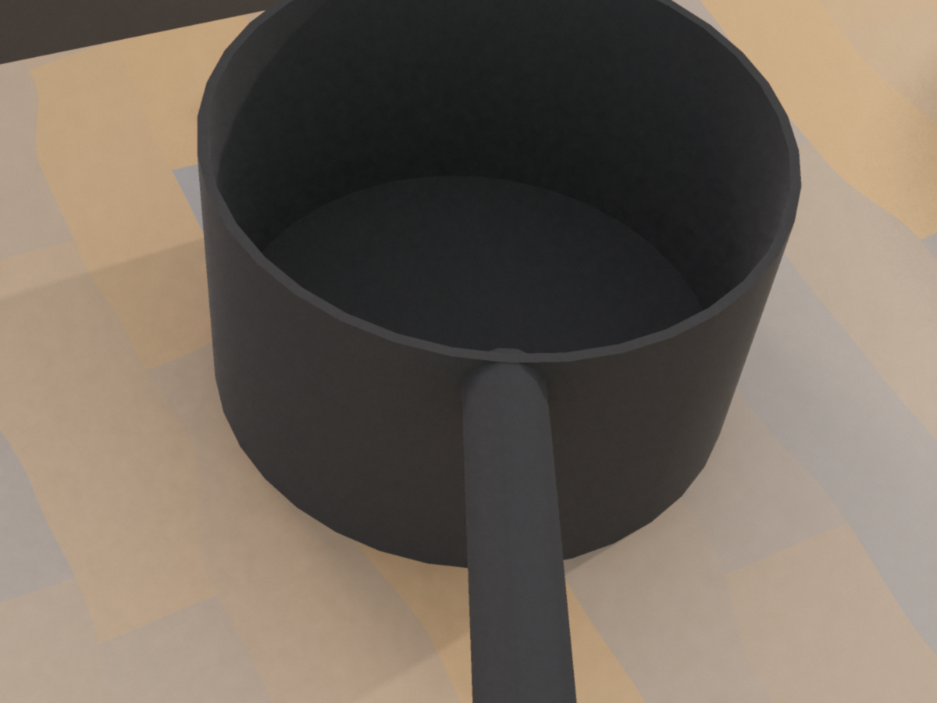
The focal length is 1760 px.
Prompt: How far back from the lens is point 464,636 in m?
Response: 0.497 m.

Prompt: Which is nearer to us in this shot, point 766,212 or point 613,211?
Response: Point 766,212.

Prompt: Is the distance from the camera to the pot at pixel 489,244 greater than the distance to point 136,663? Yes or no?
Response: Yes.

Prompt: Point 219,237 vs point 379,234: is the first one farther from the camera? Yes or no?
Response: No.

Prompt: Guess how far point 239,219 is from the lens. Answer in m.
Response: 0.554 m.

